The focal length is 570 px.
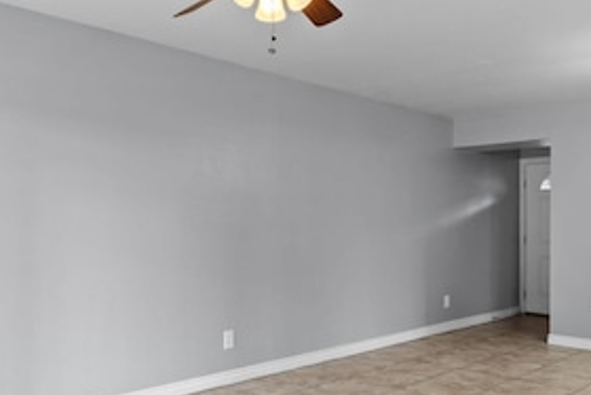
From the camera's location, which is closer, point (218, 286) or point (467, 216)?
point (218, 286)

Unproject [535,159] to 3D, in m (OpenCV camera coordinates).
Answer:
(3.17, -0.47, 7.79)

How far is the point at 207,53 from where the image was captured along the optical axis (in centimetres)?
417

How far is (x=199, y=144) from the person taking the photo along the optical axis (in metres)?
4.11

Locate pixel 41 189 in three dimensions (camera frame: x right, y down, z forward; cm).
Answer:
(-151, -4, 328)

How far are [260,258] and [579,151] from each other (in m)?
3.43

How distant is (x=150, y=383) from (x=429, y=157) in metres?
3.91

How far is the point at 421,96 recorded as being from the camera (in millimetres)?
5507

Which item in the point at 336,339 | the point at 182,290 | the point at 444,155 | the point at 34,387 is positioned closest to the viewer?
the point at 34,387

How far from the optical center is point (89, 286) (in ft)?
11.3

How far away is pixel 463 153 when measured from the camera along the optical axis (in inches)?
267

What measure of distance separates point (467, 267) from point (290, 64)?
3.58m

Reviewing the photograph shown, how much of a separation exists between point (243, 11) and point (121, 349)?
2236mm

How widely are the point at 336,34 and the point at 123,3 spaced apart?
4.45 feet

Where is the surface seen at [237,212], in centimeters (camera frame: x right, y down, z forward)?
(-46, 13, 433)

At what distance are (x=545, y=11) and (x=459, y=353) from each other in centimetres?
316

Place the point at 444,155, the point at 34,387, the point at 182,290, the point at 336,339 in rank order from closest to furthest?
the point at 34,387 < the point at 182,290 < the point at 336,339 < the point at 444,155

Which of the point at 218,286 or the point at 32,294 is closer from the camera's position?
the point at 32,294

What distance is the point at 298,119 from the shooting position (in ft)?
16.1

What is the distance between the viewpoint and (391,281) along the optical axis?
570 centimetres

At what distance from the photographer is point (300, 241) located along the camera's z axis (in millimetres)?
4816

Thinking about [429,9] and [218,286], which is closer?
[429,9]

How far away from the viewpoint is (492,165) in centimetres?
725
